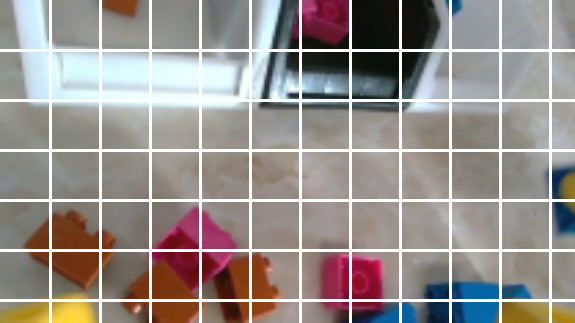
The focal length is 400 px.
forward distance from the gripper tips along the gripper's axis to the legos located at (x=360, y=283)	12.3cm.
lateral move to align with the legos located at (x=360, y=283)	Right by 4.1cm.
